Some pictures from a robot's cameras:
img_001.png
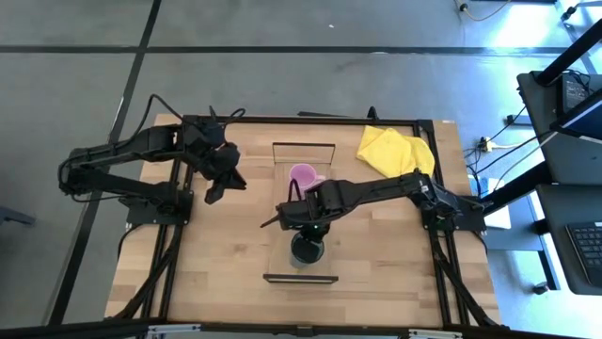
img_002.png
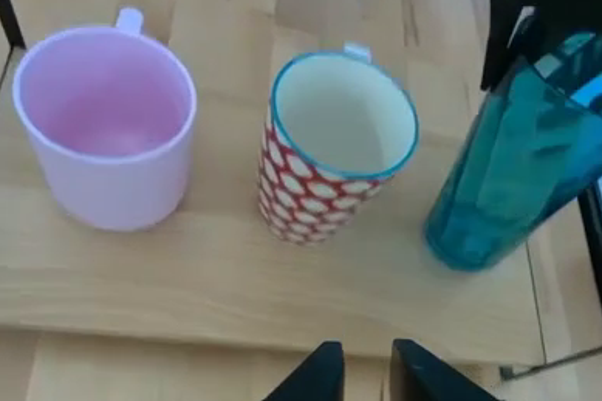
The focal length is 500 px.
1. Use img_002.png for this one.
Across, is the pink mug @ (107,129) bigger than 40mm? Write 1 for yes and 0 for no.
1
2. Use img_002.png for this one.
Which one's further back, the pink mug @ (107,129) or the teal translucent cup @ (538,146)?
It's the pink mug.
